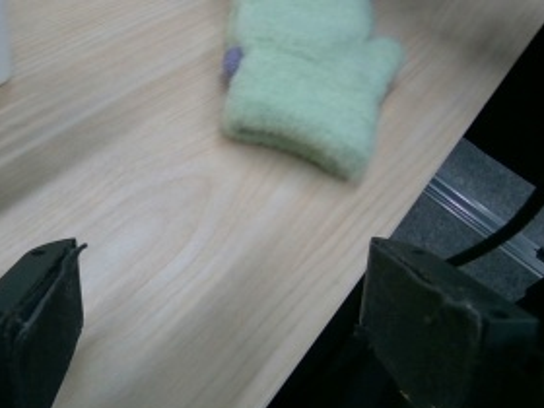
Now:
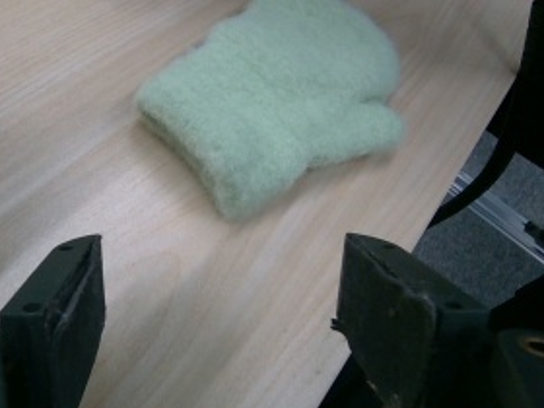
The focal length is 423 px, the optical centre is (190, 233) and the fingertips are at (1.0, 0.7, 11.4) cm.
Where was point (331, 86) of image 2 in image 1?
[350, 41]
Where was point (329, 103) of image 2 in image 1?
[356, 55]
